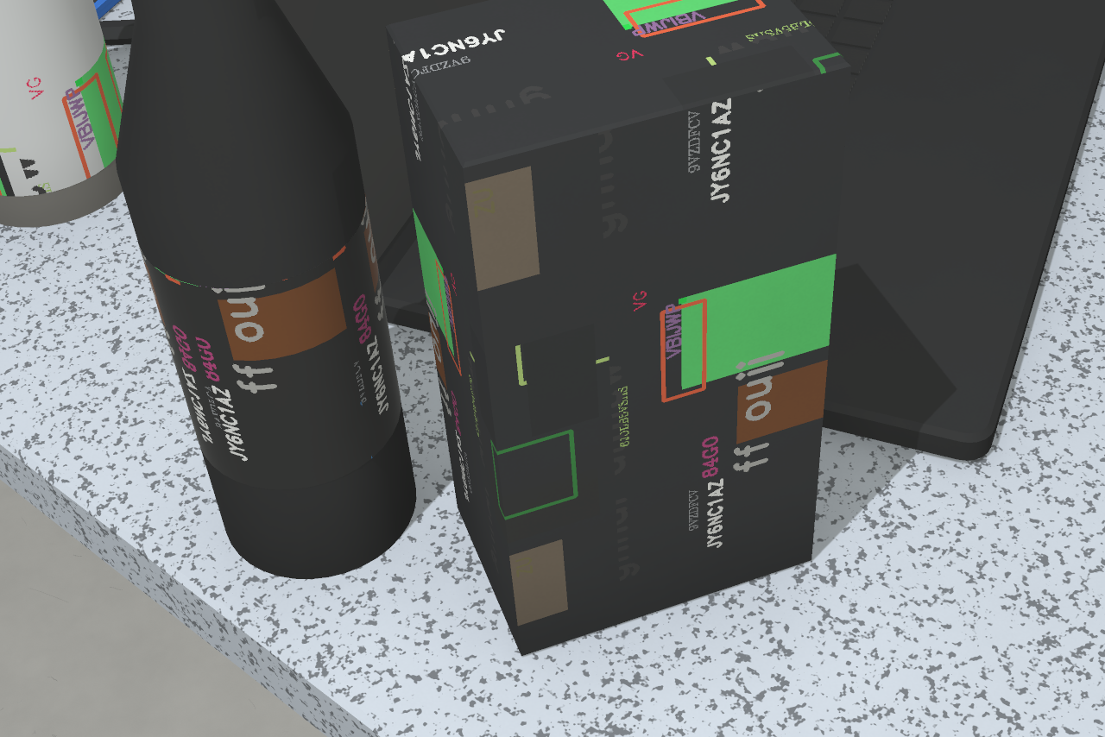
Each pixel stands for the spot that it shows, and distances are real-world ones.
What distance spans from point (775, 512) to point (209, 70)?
19.7cm

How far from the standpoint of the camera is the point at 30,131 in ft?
1.934

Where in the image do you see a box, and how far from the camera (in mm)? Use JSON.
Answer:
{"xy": [626, 290], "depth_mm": 382}

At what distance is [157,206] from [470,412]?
0.095 meters

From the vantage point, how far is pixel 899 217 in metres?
0.574

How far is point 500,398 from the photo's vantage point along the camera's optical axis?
39.1cm

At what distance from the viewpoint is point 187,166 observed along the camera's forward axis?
0.387 m

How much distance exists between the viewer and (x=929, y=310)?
0.538 m

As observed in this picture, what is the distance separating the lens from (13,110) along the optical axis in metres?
0.582

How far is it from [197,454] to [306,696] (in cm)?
9.7

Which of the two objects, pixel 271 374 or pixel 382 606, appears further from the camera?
pixel 382 606

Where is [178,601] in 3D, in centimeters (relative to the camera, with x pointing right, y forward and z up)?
(-11.5, 50.4, -7.2)

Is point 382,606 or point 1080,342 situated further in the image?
point 1080,342

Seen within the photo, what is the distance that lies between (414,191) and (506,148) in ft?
0.230

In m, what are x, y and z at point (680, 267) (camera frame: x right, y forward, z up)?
(0.030, 0.384, 0.024)

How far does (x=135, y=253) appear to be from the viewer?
603 mm

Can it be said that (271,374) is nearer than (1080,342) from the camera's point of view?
Yes

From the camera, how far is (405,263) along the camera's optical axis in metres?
0.571
